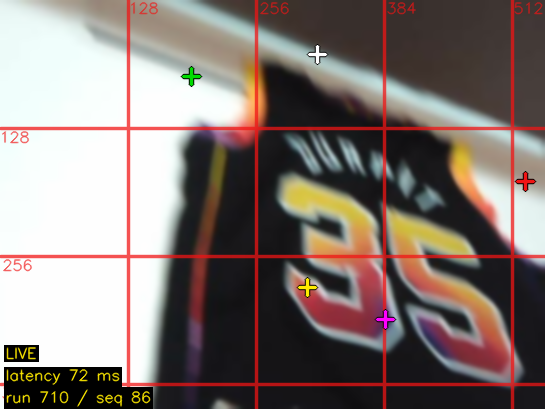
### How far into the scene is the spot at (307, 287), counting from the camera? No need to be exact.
Approximately 419 millimetres.

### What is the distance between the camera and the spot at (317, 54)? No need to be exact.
Approximately 729 millimetres.

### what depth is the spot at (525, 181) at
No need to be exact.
Approximately 785 millimetres.

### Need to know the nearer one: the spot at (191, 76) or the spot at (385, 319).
The spot at (385, 319).

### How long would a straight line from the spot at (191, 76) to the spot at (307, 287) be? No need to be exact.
Approximately 262 millimetres.

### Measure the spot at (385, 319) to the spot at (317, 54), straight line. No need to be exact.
Approximately 400 millimetres.

